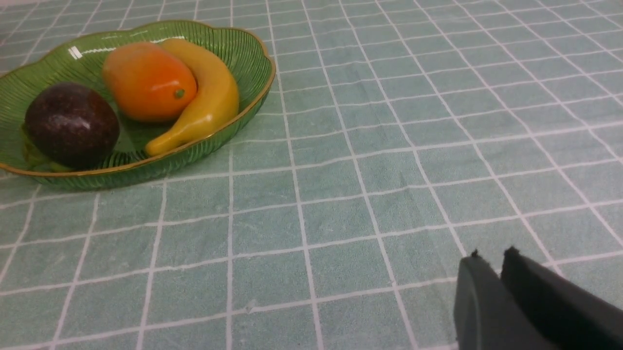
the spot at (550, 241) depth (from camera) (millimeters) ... 269
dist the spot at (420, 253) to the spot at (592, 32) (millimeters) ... 364
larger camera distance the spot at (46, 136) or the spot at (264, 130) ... spot at (264, 130)
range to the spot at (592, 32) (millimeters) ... 469
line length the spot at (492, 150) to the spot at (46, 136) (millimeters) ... 326
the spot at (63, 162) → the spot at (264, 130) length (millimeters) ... 153
